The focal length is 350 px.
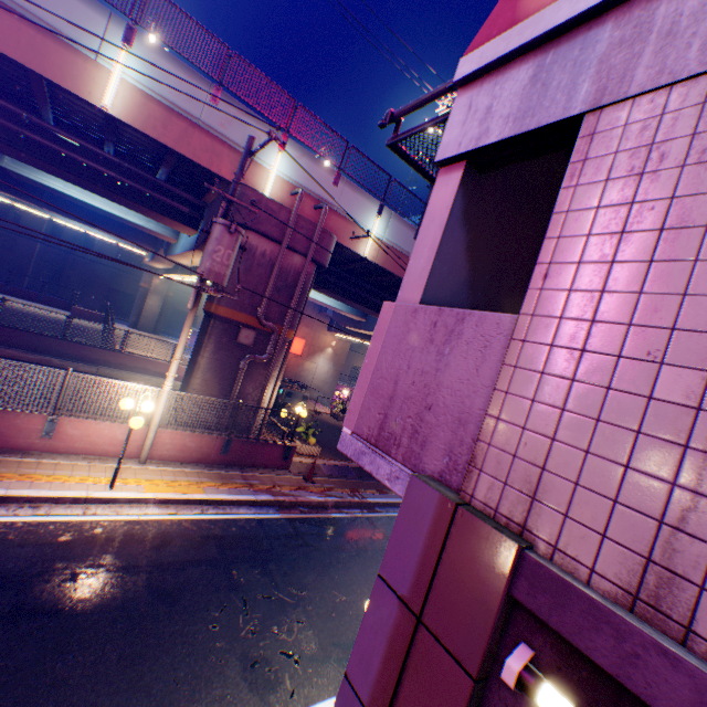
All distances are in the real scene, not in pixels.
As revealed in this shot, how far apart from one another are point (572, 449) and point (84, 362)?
71.8 feet

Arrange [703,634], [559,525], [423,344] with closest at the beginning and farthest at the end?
[703,634]
[559,525]
[423,344]

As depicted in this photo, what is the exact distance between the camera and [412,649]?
1701 mm

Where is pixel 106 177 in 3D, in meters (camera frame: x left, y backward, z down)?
(9.19, -13.16, -6.56)

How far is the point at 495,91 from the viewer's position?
2.39 metres

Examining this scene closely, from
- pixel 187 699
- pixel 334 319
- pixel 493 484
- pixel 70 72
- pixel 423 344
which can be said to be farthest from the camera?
pixel 334 319

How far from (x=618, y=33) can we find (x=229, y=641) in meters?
8.30

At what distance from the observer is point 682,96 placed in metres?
1.53

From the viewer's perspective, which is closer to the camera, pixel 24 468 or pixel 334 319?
pixel 24 468

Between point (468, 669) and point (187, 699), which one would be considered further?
point (187, 699)

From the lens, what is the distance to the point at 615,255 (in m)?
1.57

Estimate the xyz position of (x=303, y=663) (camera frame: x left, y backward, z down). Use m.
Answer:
(0.84, -5.89, 5.17)

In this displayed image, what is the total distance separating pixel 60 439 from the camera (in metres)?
9.23

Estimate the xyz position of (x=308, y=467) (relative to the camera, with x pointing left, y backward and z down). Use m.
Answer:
(1.77, -14.00, 4.53)

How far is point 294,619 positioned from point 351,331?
84.4 ft

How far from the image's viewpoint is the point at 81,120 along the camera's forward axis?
1170cm

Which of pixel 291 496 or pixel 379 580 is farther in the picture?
pixel 291 496

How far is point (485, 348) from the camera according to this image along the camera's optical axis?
200 centimetres

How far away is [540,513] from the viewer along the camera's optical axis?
153 centimetres

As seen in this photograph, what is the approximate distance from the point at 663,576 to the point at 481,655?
767mm

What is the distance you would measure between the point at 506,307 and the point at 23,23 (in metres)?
13.9

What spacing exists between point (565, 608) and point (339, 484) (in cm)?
1317

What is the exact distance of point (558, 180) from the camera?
3246mm
